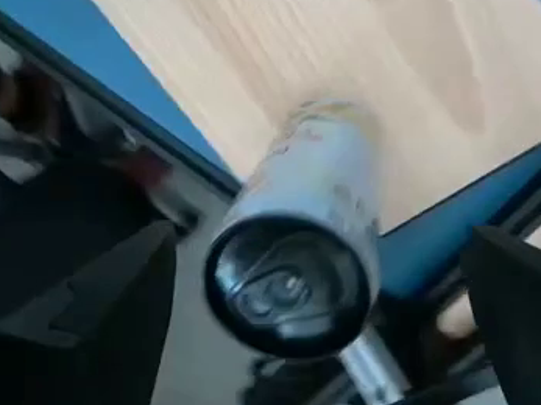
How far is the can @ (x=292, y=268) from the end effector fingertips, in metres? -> The can @ (x=292, y=268) is 0.046 m away.
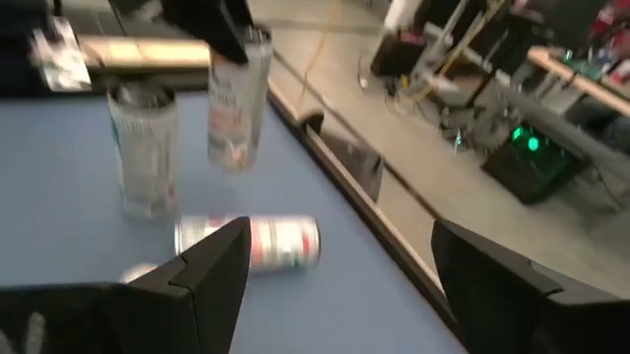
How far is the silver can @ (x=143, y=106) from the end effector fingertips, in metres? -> The silver can @ (x=143, y=106) is 0.252 m away.
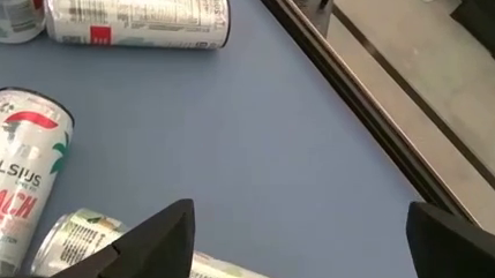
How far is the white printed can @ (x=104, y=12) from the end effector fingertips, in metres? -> The white printed can @ (x=104, y=12) is 0.290 m away.
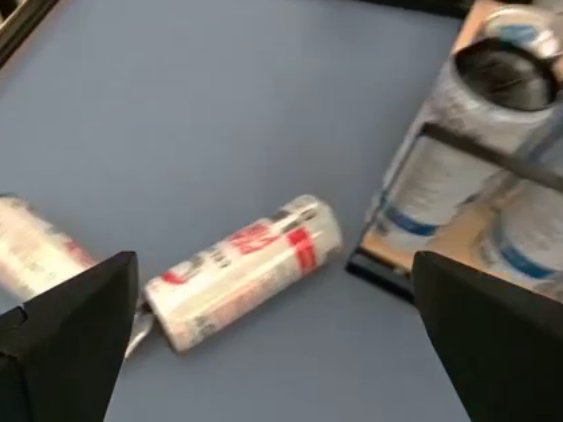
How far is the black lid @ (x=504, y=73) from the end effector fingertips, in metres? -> The black lid @ (x=504, y=73) is 0.192 m away.
